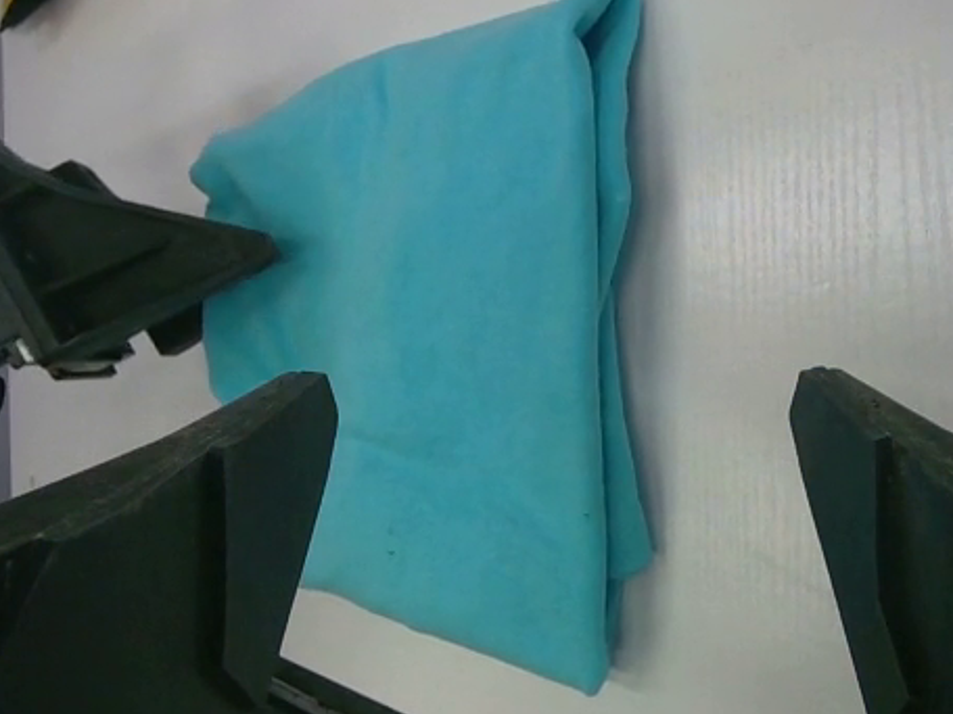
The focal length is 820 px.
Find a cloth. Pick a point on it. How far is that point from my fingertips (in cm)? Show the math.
Where the fingertips would meet: at (561, 392), depth ≈ 14.9 cm
Cloth: at (437, 191), depth ≈ 29.2 cm
Ahead = object depth - fingertip depth = 29.2 - 14.9 = 14.3 cm
Right of the fingertips ≈ -5.0 cm
Down from the fingertips ≈ -5.3 cm
Straight-line distance = √(ahead² + right² + down²) = √(14.3² + (-5.0)² + (-5.3)²) = 16.0 cm
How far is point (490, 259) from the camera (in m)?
0.27
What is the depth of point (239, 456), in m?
0.11
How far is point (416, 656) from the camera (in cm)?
32.7
